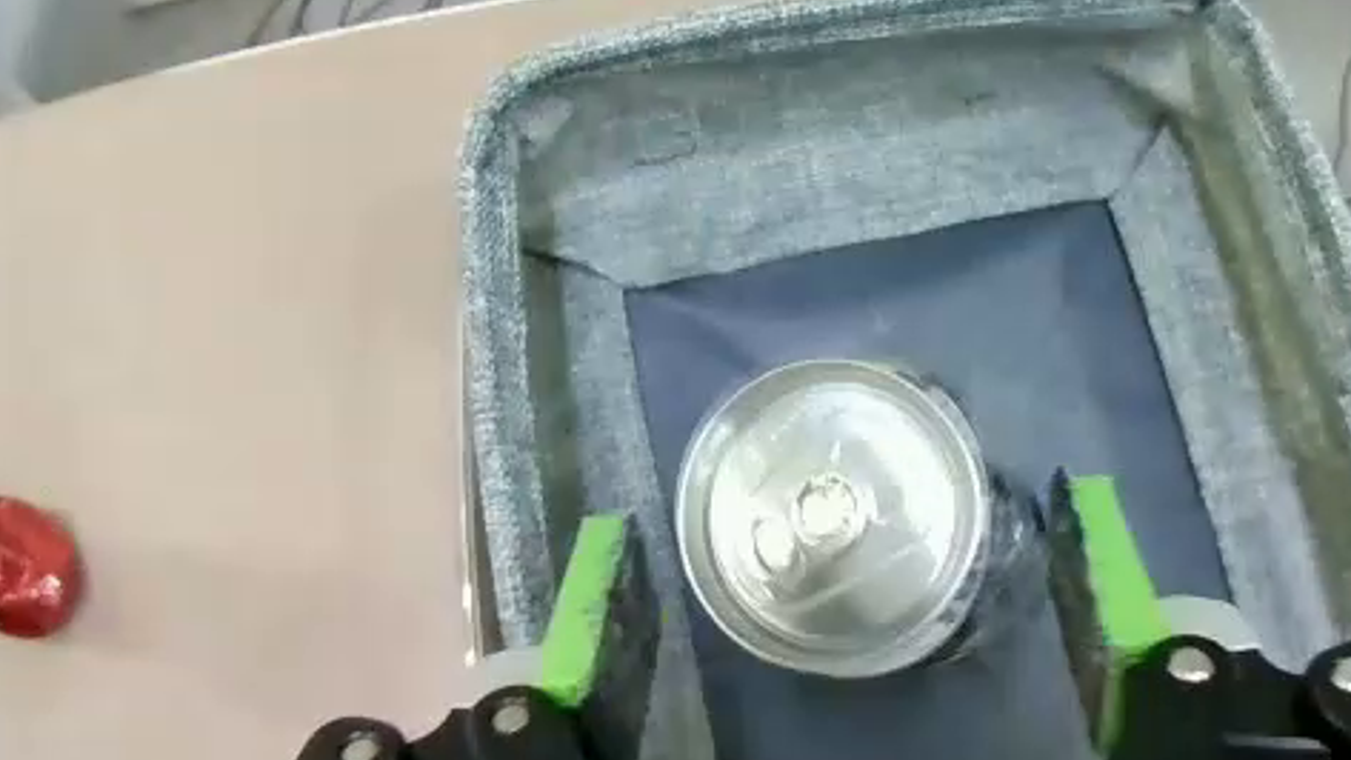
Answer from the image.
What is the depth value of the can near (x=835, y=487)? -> ~6.6 in
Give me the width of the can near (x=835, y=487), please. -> ~2.1 in
